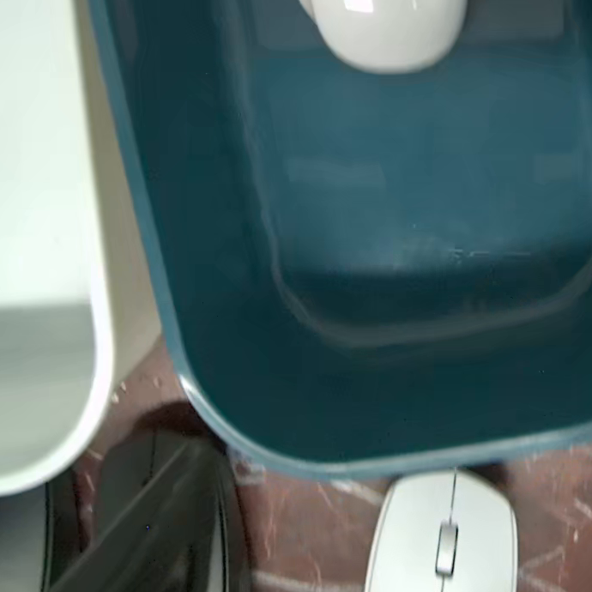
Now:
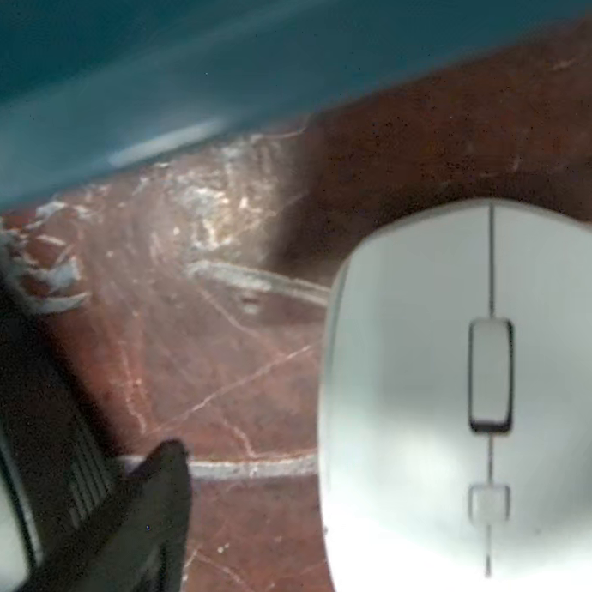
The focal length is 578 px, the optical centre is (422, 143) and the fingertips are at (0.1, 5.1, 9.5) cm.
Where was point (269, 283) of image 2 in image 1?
[352, 488]
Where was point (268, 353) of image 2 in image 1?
[341, 523]
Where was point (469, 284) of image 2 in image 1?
[443, 506]
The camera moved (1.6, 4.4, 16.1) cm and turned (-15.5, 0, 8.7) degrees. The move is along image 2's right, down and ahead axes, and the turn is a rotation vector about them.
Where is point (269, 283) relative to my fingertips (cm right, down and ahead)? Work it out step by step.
Match in image 1: (352, 488)
Lens distortion: small
With the camera's turn undone = (352, 488) rotated by (15.5, 0, -8.7) degrees = (396, 308)
Disparity in x = 396 − 269 = 127 px
Pixels from centre = 396 − 422 = -26 px
Depth = (focal length × move right − pixels from centre × move ahead) ÷ disparity = (578 × 1.6 − (-26) × 16.1) ÷ 127 = (924.8 − (-418.6)) ÷ 127 = 1343.4 ÷ 127 = 10.6 cm
Right of the camera ≈ -2.8 cm
Down from the camera ≈ 2.4 cm
Offset = (right, down, depth) − fingertips = (-2.8, 2.4, 10.6) − (0.1, 5.1, 9.5) = (-2.9, -2.7, 1.1) cm
Between the fingers? no
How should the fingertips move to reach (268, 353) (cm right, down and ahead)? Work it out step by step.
Match in image 1: (341, 523)
Lens distortion: small
With the camera's turn undone = (341, 523) rotated by (15.5, 0, -8.7) degrees = (391, 336)
Disparity in x = 391 − 268 = 123 px
Pixels from centre = 391 − 422 = -31 px
Depth = (focal length × move right − pixels from centre × move ahead) ÷ disparity = (578 × 1.6 − (-31) × 16.1) ÷ 123 = (924.8 − (-499.1)) ÷ 123 = 1423.9 ÷ 123 = 11.6 cm
Right of the camera ≈ -3.1 cm
Down from the camera ≈ 3.9 cm
Offset = (right, down, depth) − fingertips = (-3.1, 3.9, 11.6) − (0.1, 5.1, 9.5) = (-3.2, -1.2, 2.1) cm
Between the fingers? no
